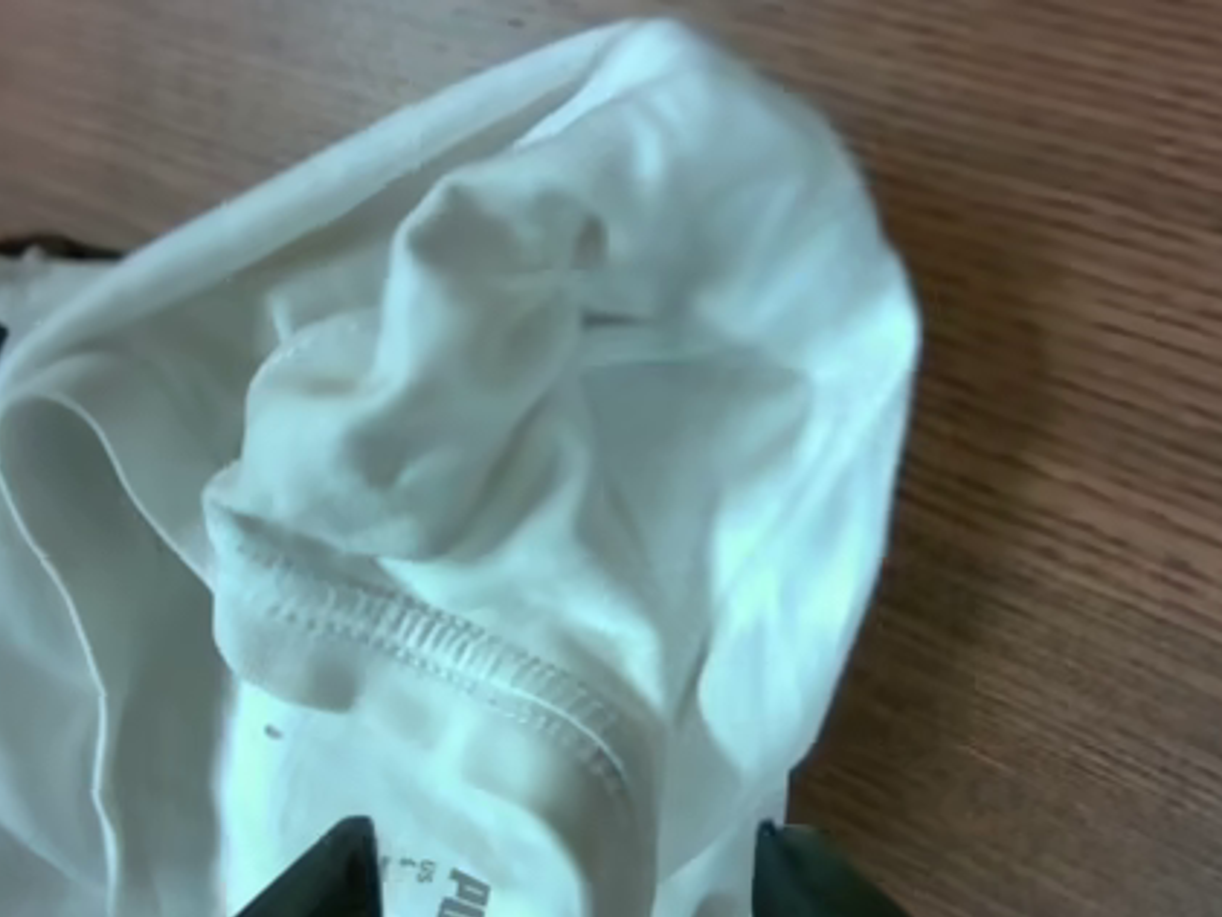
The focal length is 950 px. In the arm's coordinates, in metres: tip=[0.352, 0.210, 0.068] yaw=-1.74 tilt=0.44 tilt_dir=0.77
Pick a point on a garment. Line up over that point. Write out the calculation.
Garment: pixel (396, 549)
Where the gripper would land: (688, 729)
Error right in the picture ≈ -0.033 m
Error up in the picture ≈ 0.027 m
Picture right, in the arm's axes = (cos(yaw), sin(yaw)) = (cos(-1.74), sin(-1.74)) = (-0.168, -0.986)
Picture up, in the arm's axes = (-sin(yaw), cos(yaw)) = (0.986, -0.168)
Move = error right × picture right + error up × picture up = -0.033 × (-0.168, -0.986) + 0.027 × (0.986, -0.168) = (0.032, 0.028) m
Goal = tip + move = (0.352, 0.210) + (0.032, 0.028) = (0.384, 0.238) m
Length of the move = √(0.032² + 0.028²) = 0.043 m
Already lined up (within 0.02 m)? 0.043 ≥ 0.02, so no
